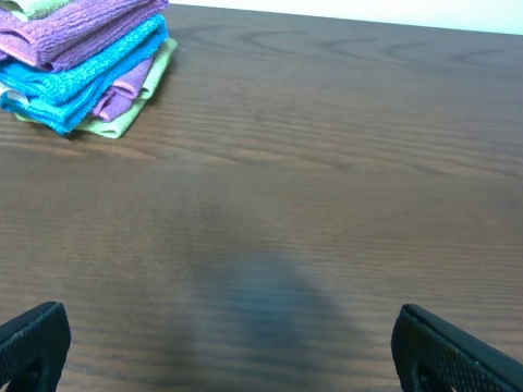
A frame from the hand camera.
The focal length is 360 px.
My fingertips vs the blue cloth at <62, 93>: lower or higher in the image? Lower
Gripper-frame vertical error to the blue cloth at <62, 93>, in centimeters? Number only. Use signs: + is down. -2.5
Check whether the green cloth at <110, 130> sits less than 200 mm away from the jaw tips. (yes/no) No
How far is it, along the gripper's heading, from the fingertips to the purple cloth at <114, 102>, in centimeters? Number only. 25.0
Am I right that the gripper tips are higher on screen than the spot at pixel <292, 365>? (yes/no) Yes
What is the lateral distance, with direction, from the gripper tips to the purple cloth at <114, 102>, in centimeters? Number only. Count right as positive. -10.1
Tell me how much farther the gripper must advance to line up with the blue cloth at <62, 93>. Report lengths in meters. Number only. 0.207
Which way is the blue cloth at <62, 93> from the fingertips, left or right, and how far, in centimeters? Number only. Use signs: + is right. -12.7
